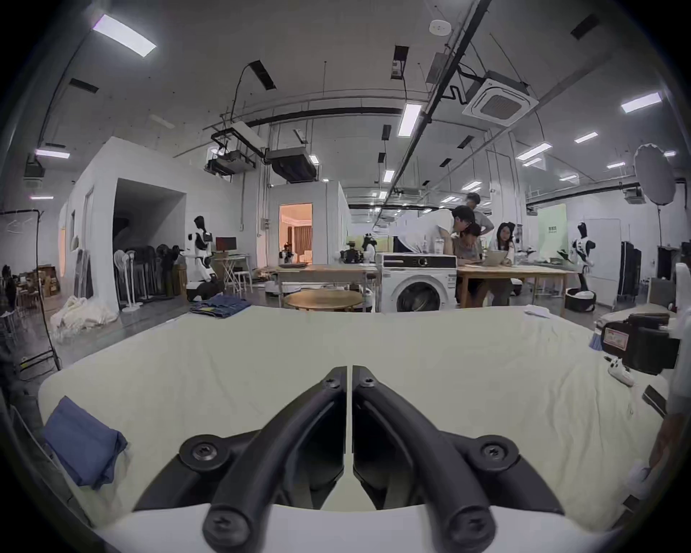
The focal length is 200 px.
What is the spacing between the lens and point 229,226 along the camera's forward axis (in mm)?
5269

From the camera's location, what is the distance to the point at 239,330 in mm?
703

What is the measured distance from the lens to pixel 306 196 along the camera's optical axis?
6.14m

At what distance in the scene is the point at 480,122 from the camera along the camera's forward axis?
14.378ft

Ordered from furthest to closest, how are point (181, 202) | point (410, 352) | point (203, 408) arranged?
point (181, 202) > point (410, 352) > point (203, 408)

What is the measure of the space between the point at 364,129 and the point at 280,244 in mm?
4922

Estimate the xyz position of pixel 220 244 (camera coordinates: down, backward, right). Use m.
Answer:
(-0.831, -4.579, -3.201)

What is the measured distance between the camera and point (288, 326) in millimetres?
797

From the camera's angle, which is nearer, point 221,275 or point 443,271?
point 443,271

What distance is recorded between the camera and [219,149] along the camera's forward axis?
13.066 ft

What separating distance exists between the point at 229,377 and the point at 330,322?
497 millimetres

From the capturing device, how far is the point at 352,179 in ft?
27.00

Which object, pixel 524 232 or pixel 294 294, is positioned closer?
pixel 294 294

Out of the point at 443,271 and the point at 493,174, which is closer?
the point at 443,271

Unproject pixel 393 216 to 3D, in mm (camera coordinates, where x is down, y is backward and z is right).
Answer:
(-2516, -8186, 1976)

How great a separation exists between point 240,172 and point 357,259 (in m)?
5.18

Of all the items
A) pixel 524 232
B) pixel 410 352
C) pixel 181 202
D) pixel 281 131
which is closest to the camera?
pixel 410 352

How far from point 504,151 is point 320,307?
301.86 inches

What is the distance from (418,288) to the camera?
150.2 cm

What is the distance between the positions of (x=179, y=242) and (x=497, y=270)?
5.69m

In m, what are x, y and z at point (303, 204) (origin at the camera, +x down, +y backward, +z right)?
(-2.350, -6.299, -1.357)

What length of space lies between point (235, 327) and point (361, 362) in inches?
20.80

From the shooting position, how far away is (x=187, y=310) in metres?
2.62
